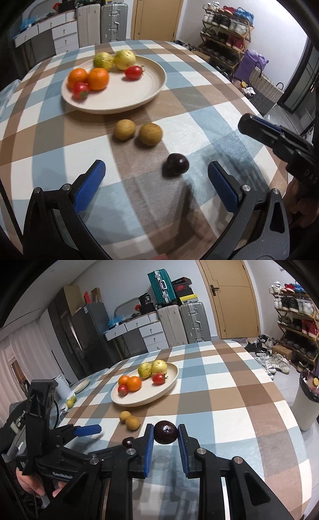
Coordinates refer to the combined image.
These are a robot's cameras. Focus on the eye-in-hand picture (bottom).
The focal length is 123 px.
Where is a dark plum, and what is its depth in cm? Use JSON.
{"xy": [166, 432], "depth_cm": 11.2}
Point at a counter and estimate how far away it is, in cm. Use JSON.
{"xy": [229, 400], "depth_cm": 21.2}
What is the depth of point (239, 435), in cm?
15.2
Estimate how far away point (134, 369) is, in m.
0.49
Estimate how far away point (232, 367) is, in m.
0.30
